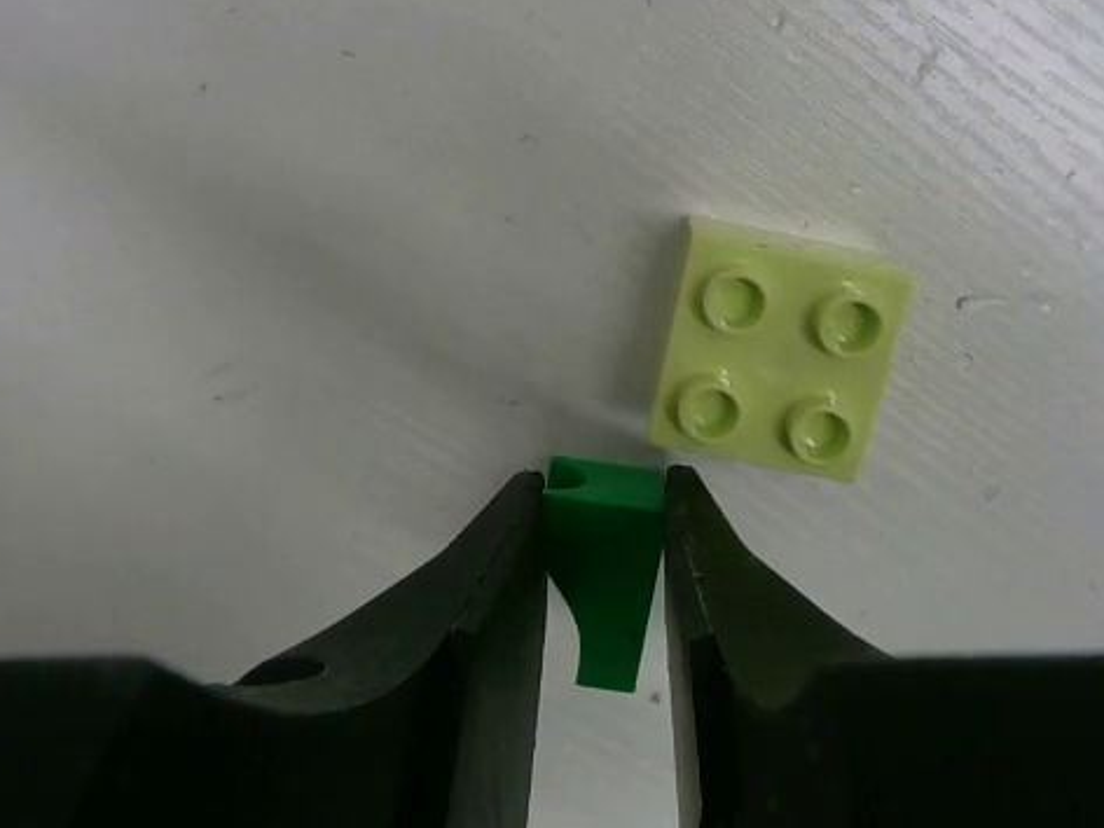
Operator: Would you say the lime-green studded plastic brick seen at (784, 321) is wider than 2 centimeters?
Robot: Yes
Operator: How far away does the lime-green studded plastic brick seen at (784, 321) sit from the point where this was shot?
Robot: About 130 millimeters from the camera.
